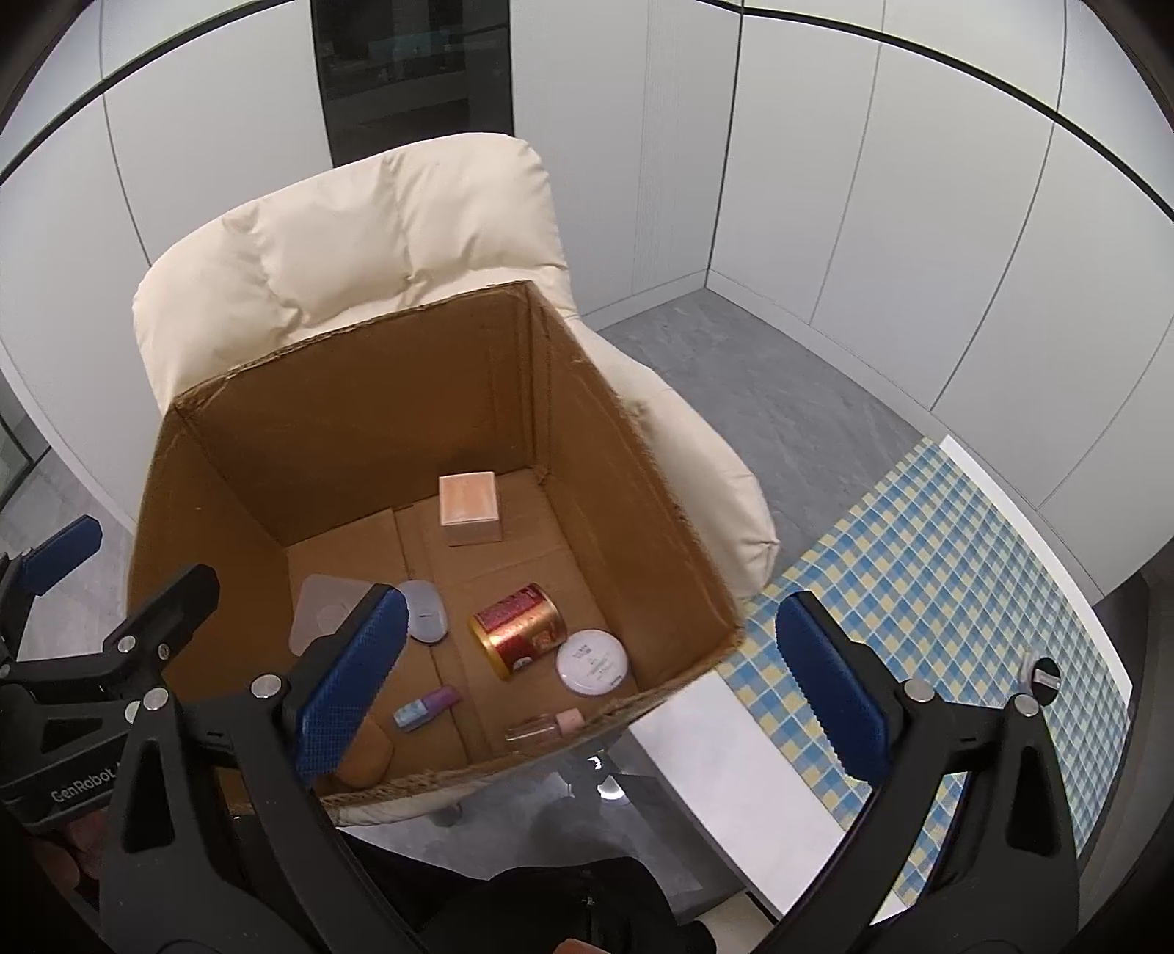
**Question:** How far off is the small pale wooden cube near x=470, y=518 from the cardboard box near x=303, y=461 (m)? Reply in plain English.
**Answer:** The vector from the cardboard box near x=303, y=461 to the small pale wooden cube near x=470, y=518 has a length of 0.154 m.

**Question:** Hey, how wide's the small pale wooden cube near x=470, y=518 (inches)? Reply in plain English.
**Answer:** The width of the small pale wooden cube near x=470, y=518 is 2.0 in.

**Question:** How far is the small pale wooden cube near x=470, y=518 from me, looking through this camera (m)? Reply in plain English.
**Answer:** The small pale wooden cube near x=470, y=518 has a depth from the camera of 0.374 m.

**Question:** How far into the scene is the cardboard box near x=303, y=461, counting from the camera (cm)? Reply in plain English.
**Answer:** From where the picture was taken, the cardboard box near x=303, y=461 is about 32.4 cm away.

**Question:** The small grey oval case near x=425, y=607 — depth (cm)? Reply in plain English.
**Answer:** The range from the camera to the small grey oval case near x=425, y=607 is 35.2 cm.

